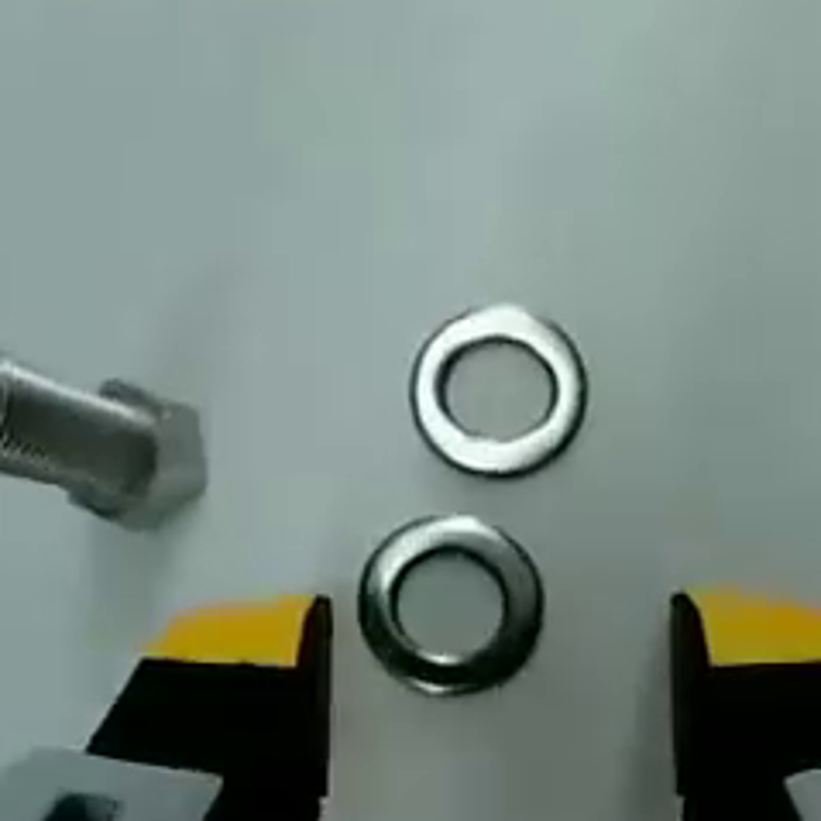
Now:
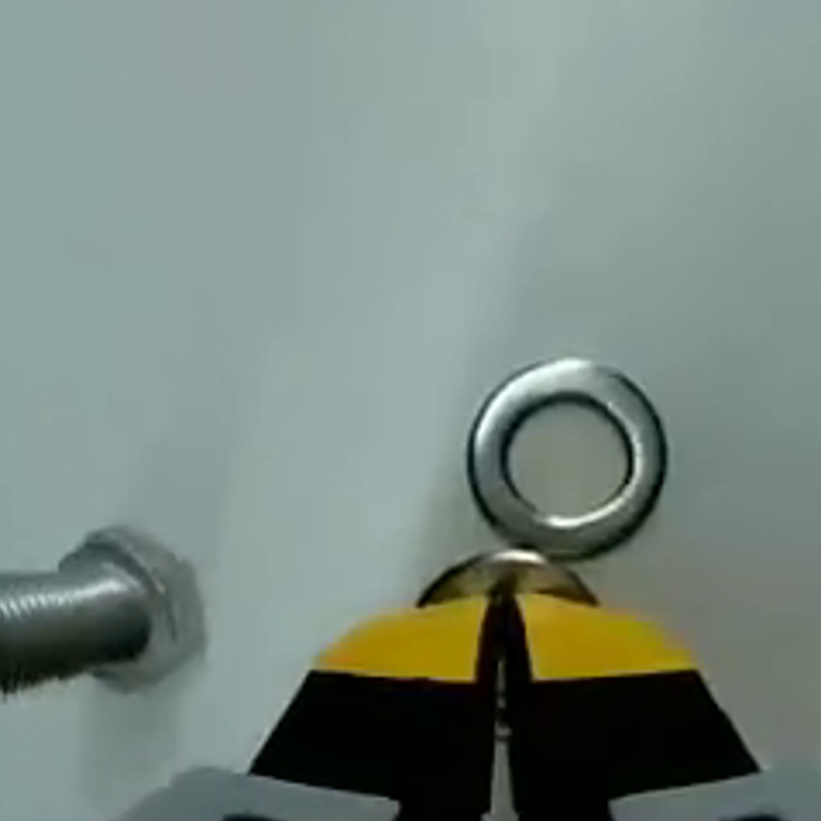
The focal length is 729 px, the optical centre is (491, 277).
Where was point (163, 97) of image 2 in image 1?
[170, 51]
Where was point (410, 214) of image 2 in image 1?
[378, 118]
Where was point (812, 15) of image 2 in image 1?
out of view
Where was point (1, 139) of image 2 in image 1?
[24, 95]
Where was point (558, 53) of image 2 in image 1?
out of view
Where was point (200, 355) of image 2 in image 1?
[207, 237]
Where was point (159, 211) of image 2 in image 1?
[170, 133]
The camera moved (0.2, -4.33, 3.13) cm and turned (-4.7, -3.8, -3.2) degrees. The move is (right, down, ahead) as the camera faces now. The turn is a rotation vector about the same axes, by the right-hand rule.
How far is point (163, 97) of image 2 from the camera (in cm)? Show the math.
In image 1: (170, 51)
Lens distortion: too large to triangulate
Depth by eye ≈ 16.0 cm
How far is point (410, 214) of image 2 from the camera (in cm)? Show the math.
In image 1: (378, 118)
Lens distortion: small
Without the rotation = (378, 118) rotated by (4.7, 3.8, 3.2) degrees = (436, 51)
Disparity in y = 51 - 214 = -163 px
Pixels from centre = 51 - 277 = -226 px
Depth = (focal length × move down - pixels from centre × move ahead) / disparity = (729 × (-4.33) - (-226) × 3.13) / (-163) = (-3156.57 - (-707.38)) / (-163) = -2449.19 / (-163) = 15.0 cm
